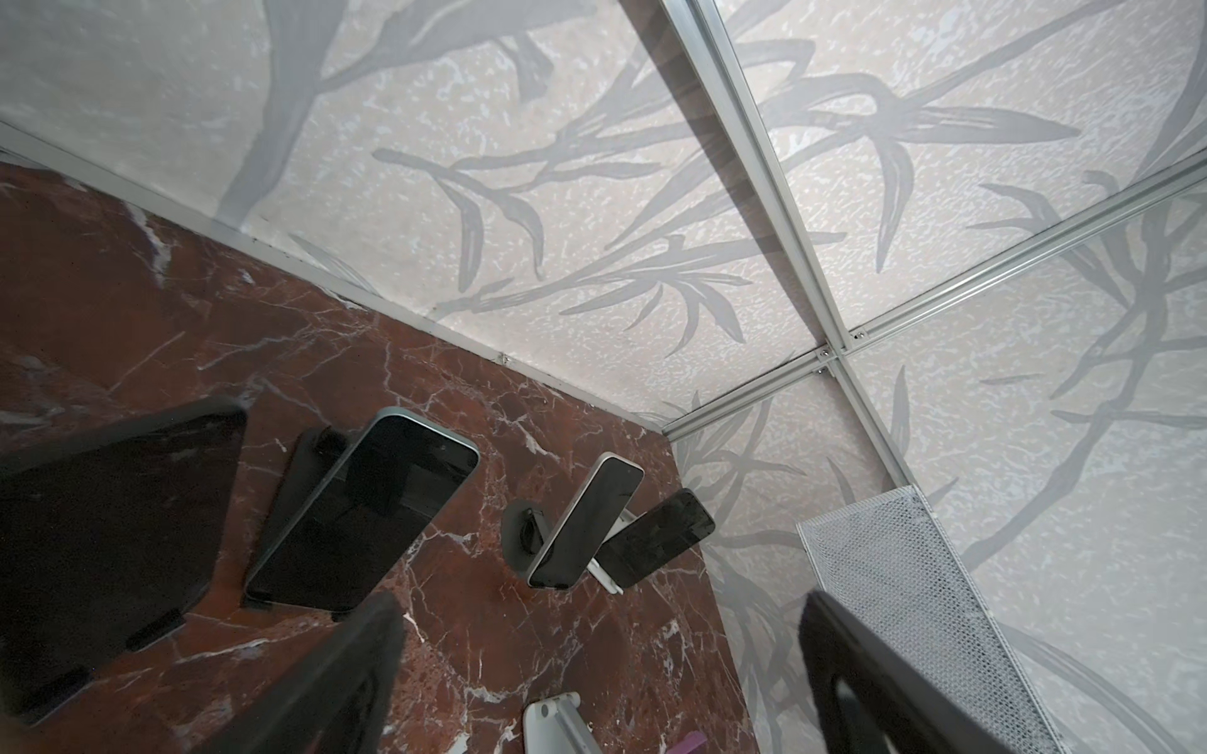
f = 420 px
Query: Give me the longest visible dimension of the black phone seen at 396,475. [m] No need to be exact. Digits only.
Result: 0.15
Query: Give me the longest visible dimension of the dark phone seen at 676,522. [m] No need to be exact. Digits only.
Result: 0.14
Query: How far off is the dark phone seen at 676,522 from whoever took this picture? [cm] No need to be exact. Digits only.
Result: 52
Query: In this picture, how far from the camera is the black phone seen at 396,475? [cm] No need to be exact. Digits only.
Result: 26
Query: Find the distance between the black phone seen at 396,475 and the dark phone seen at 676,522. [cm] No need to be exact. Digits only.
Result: 36
